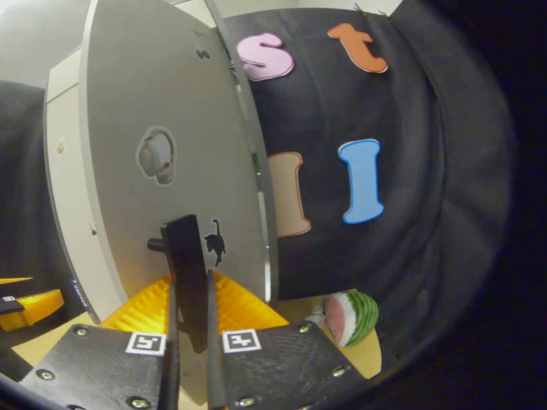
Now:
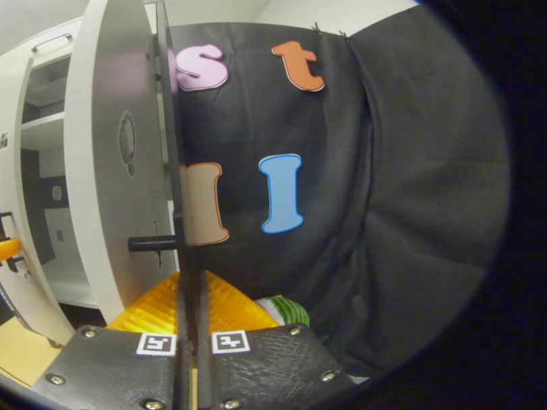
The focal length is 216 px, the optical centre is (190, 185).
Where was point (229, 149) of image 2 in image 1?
[308, 137]
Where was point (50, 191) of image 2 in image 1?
hidden
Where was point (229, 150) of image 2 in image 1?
[308, 139]
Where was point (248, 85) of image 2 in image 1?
[315, 70]
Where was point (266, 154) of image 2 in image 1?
[345, 141]
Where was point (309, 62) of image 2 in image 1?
[366, 43]
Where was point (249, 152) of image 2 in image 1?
[327, 140]
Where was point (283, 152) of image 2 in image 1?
[361, 137]
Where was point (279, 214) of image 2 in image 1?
[360, 203]
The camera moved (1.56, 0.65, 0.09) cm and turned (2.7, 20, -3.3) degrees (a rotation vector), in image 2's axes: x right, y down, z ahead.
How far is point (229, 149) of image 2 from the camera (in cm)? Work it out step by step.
Match in image 1: (308, 137)
Lens distortion: too large to triangulate
Depth ~ 41.4 cm
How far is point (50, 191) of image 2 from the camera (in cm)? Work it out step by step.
Match in image 1: hidden, so can't triangulate
Depth ~ 35.3 cm
